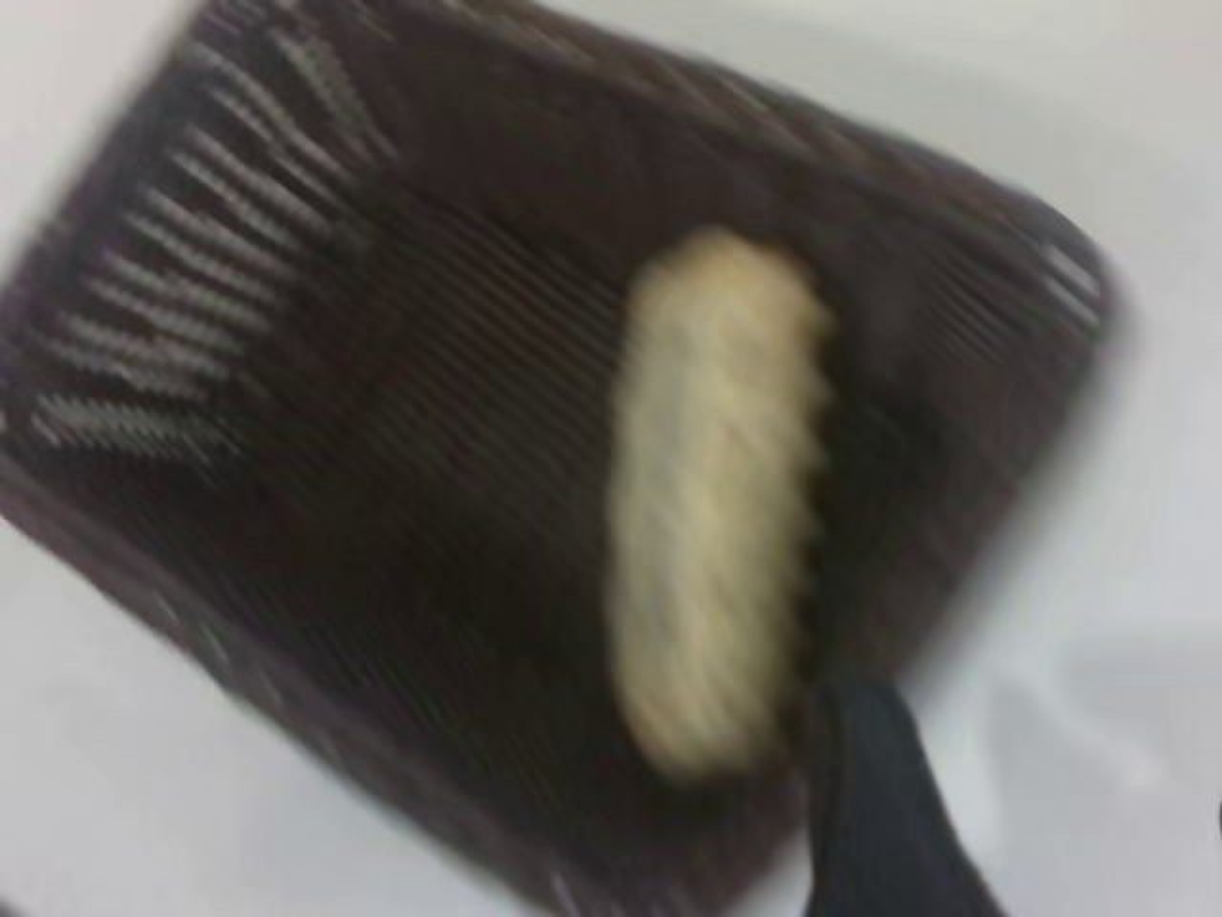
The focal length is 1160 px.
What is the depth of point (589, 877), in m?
0.262
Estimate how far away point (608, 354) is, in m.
0.389
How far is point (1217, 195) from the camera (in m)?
0.344
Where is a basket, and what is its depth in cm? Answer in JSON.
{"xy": [382, 480], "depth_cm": 40.7}
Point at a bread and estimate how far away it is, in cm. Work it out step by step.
Pixel: (716, 497)
Edges: (687, 779), (733, 235)
Size in pixels = sqrt((733 - 687)**2 + (779 - 235)**2) = 546 px
Actual size ~ 15.0 cm
Depth = focal length * actual size / size in pixels = 1160 * 15.0 / 546 = 31.9 cm
